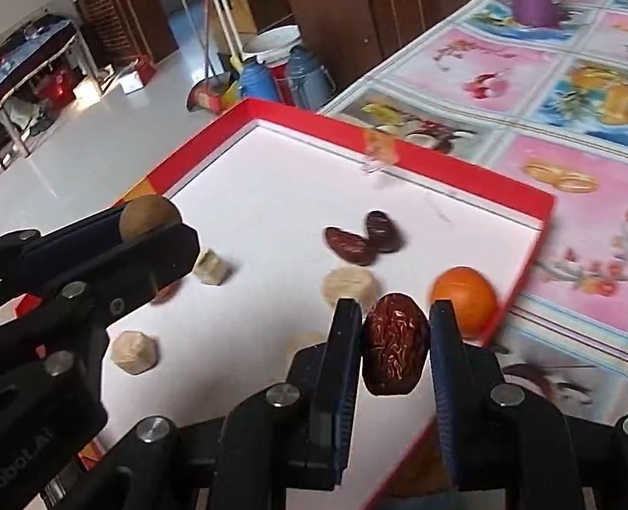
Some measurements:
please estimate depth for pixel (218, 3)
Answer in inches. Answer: roughly 70.8 in
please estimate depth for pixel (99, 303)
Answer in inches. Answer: roughly 4.2 in
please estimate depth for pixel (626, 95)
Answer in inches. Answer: roughly 10.9 in
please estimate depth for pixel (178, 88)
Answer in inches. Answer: roughly 104.5 in
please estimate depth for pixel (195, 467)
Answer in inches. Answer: roughly 2.9 in
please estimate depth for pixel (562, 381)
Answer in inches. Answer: roughly 6.7 in
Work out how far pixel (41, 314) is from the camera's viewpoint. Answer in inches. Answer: roughly 3.6 in
